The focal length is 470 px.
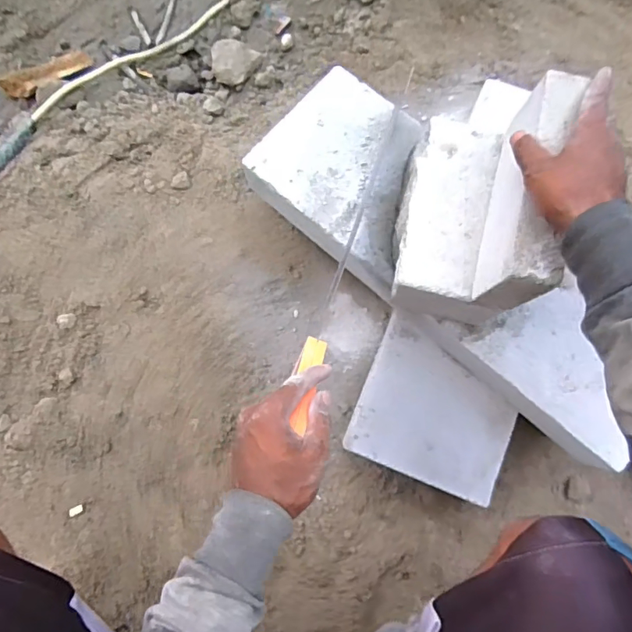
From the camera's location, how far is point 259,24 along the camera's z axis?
94.5 centimetres

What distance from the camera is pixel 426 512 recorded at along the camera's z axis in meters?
0.668

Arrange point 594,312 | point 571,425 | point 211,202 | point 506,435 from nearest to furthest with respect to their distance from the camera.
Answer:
point 594,312 → point 571,425 → point 506,435 → point 211,202

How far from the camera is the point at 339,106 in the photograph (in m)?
0.648

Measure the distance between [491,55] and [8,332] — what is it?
0.953m

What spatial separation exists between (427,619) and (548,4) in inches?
41.73

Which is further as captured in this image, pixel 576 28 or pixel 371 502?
pixel 576 28

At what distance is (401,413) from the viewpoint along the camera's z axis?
2.079ft

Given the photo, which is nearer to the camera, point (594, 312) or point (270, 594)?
point (594, 312)

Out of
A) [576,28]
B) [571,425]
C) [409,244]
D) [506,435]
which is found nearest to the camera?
[409,244]

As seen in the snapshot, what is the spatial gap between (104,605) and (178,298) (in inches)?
17.02

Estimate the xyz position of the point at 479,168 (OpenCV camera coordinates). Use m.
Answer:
(0.176, -0.159, 0.511)

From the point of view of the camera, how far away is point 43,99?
0.874 meters

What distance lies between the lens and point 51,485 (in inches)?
26.91

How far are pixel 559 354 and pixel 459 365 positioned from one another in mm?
124

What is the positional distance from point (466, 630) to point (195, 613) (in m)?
0.190

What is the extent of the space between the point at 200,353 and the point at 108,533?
27.7cm

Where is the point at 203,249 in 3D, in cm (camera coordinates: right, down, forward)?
(-18.2, -10.8, 76.6)

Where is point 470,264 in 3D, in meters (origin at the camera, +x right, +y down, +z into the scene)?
(0.160, -0.053, 0.490)

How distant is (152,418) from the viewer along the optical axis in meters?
0.696

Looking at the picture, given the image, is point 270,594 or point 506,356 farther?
point 270,594

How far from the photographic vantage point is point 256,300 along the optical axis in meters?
0.753

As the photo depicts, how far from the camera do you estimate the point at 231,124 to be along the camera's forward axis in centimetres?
85.9
